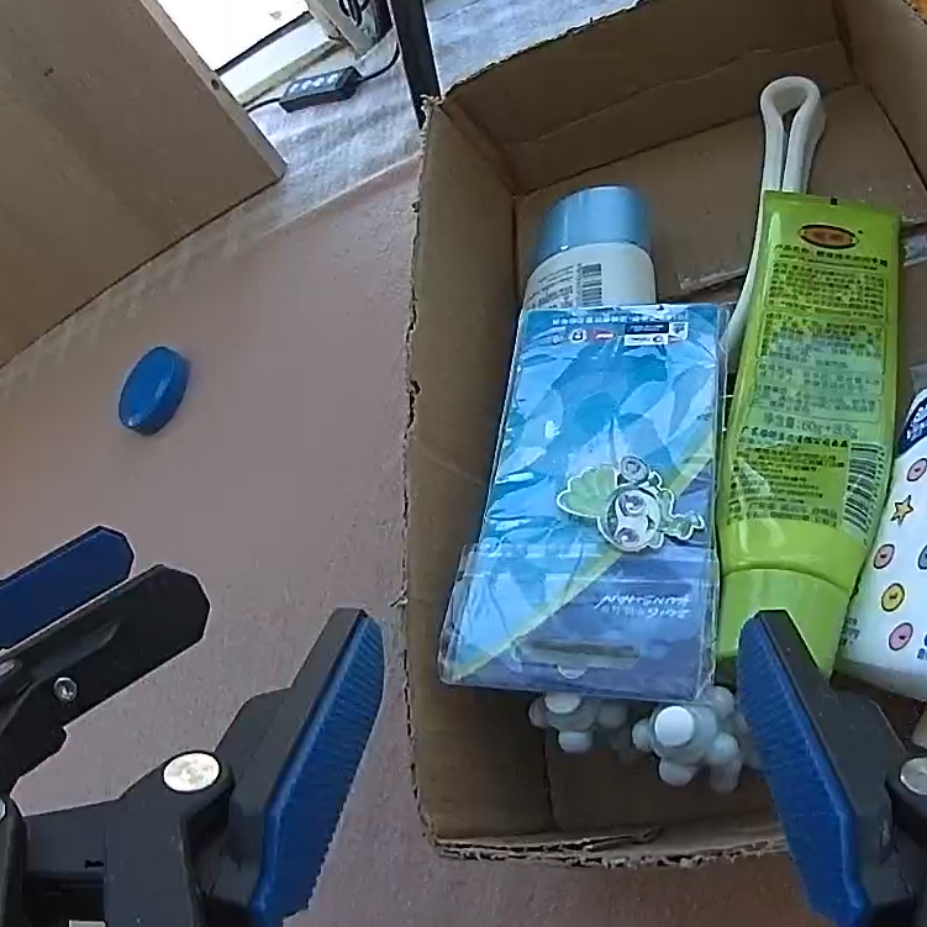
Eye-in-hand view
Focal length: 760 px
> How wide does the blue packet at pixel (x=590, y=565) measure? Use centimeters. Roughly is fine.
6 cm
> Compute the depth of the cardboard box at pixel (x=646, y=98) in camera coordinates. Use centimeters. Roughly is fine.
27 cm
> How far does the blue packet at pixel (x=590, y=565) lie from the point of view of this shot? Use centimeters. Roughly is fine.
17 cm
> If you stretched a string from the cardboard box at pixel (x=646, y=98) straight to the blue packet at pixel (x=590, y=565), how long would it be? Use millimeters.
190 mm
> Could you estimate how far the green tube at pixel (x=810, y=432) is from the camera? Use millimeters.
179 mm
